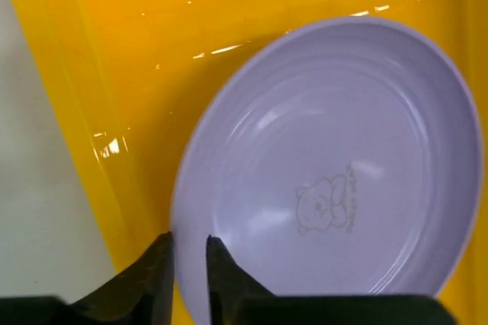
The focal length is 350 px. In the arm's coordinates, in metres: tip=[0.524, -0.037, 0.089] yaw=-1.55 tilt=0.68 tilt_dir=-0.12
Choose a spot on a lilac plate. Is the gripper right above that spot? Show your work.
Lilac plate: at (331, 183)
Where the gripper would land: (188, 224)
Offset right in the image ≈ 0.082 m
Offset up in the image ≈ 0.017 m
Image right, in the arm's axes = (cos(yaw), sin(yaw)) = (cos(-1.55), sin(-1.55)) = (0.021, -1.000)
Image up, in the arm's axes = (-sin(yaw), cos(yaw)) = (1.000, 0.021)
Move = offset right × image right + offset up × image up = 0.082 × (0.021, -1.000) + 0.017 × (1.000, 0.021) = (0.019, -0.082) m
Target = tip + move = (0.524, -0.037) + (0.019, -0.082) = (0.543, -0.119) m
Distance to move = √(0.019² + (-0.082)²) = 0.084 m
Lined up (within 0.02 m)? 0.084 ≥ 0.02, so no
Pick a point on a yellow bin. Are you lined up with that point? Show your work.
Yellow bin: at (126, 92)
Where the gripper would land: (188, 224)
Offset right in the image ≈ -0.032 m
Offset up in the image ≈ 0.069 m
Image right, in the arm's axes = (cos(yaw), sin(yaw)) = (cos(-1.55), sin(-1.55)) = (0.021, -1.000)
Image up, in the arm's axes = (-sin(yaw), cos(yaw)) = (1.000, 0.021)
Move = offset right × image right + offset up × image up = -0.032 × (0.021, -1.000) + 0.069 × (1.000, 0.021) = (0.068, 0.033) m
Target = tip + move = (0.524, -0.037) + (0.068, 0.033) = (0.592, -0.004) m
Distance to move = √(0.068² + 0.033²) = 0.076 m
Lined up (within 0.02 m)? 0.076 ≥ 0.02, so no
